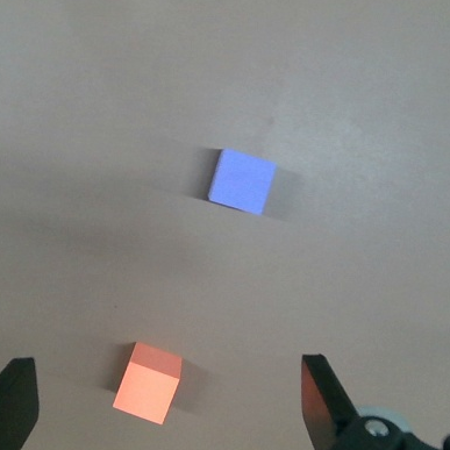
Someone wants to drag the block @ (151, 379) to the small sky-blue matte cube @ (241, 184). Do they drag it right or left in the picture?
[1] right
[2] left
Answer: [1] right
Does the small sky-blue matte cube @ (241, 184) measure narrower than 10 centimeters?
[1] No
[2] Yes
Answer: [2] Yes
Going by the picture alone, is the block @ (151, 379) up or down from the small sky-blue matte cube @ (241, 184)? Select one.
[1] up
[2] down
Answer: [2] down
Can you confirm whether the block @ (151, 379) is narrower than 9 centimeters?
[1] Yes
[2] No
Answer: [1] Yes
